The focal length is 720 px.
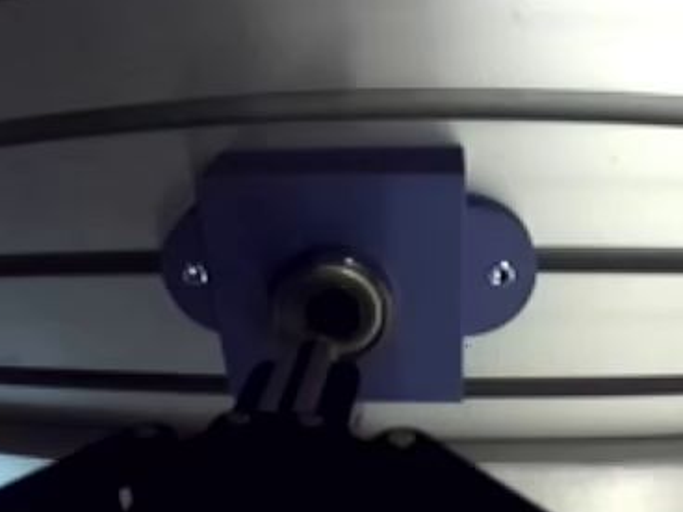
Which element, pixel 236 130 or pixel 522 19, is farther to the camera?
pixel 236 130

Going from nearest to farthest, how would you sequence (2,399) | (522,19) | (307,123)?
(522,19) < (307,123) < (2,399)

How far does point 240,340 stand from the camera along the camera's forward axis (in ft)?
0.709

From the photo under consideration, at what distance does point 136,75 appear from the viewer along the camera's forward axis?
21.0 centimetres

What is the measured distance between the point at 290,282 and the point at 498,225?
6.4cm

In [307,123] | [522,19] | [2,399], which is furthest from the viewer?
[2,399]

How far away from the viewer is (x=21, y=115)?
0.728 feet

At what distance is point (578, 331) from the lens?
0.227m

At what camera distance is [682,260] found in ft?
0.710

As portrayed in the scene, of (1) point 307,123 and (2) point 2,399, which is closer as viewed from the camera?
(1) point 307,123

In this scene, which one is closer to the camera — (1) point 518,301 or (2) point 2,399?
(1) point 518,301

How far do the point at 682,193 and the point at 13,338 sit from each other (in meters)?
0.250

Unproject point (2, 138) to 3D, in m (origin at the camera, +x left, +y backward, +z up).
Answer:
(0.121, -0.230, 0.043)

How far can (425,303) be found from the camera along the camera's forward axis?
203 millimetres

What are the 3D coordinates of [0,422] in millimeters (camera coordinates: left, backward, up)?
(153, -284, -70)

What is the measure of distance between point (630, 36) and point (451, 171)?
0.216ft

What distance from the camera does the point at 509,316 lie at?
0.710 ft

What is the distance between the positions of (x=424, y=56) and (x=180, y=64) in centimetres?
7.3

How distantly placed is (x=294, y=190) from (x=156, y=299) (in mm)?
80

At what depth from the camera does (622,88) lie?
0.191m

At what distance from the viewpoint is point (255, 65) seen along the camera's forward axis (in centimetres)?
20.4

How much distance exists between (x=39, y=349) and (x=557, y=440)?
0.203 m

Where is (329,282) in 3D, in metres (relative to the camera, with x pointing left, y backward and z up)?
(0.003, -0.197, -0.007)
